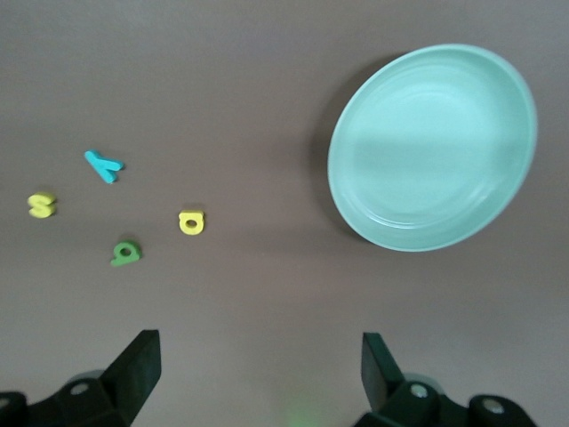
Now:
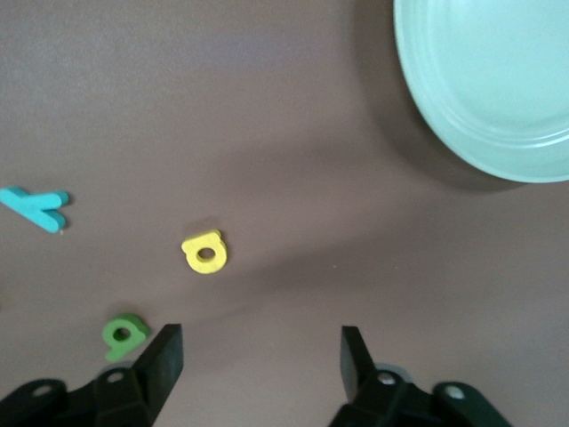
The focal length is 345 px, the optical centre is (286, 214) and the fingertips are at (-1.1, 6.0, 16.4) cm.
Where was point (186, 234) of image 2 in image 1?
[184, 208]
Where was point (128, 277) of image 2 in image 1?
[141, 220]
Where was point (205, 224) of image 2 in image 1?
[197, 205]
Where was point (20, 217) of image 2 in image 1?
[90, 167]
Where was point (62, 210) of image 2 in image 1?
[117, 172]
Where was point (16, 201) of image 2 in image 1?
[93, 159]
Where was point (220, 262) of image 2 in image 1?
[198, 230]
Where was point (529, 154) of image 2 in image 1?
[385, 228]
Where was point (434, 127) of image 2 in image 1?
[333, 195]
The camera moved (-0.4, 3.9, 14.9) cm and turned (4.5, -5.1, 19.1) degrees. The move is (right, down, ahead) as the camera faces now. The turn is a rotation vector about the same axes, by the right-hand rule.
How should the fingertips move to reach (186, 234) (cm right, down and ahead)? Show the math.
In image 1: (184, 208)
Lens distortion: small
Corrected for the turn = (184, 208) rotated by (-4.5, 5.1, -19.1) degrees = (224, 263)
Parallax in x = 224 - 186 = 38 px
Pixels from centre = 224 - 286 = -62 px
Depth = (focal length × move right - pixels from centre × move ahead) / parallax = (345 × (-0.4) - (-62) × 14.9) / 38 = (-138 - (-923.8)) / 38 = 785.8 / 38 = 20.7 cm
Right of the camera = (x - centre x) × depth / focal length = (186 - 286) × 20.7 / 345 = -6.0 cm
Down from the camera = (y - centre y) × depth / focal length = (234 - 214) × 20.7 / 345 = 1.2 cm
From the fingertips = (right, down, depth) - fingertips = (-6.0, 1.2, 20.7) - (-1.1, 6.0, 16.4) = (-4.9, -4.8, 4.3) cm
Would closing now pinch that exact spot? no
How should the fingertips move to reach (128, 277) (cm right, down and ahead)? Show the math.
In image 1: (141, 220)
Lens distortion: small
Corrected for the turn = (141, 220) rotated by (-4.5, 5.1, -19.1) degrees = (188, 287)
Parallax in x = 188 - 128 = 60 px
Pixels from centre = 188 - 286 = -98 px
Depth = (focal length × move right - pixels from centre × move ahead) / parallax = (345 × (-0.4) - (-98) × 14.9) / 60 = (-138 - (-1460.2)) / 60 = 1322.2 / 60 = 22.0 cm
Right of the camera = (x - centre x) × depth / focal length = (128 - 286) × 22.0 / 345 = -10.1 cm
Down from the camera = (y - centre y) × depth / focal length = (277 - 214) × 22.0 / 345 = 4.0 cm
From the fingertips = (right, down, depth) - fingertips = (-10.1, 4.0, 22.0) - (-1.1, 6.0, 16.4) = (-9.0, -2.0, 5.6) cm
Would closing now pinch that exact spot? no
